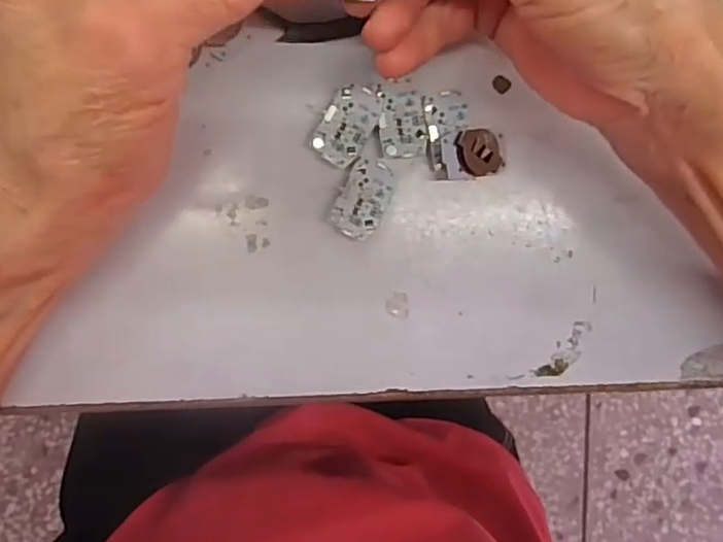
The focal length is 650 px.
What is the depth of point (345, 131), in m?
0.237
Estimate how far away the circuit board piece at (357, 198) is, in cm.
24.4
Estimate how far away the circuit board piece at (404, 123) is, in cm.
24.0
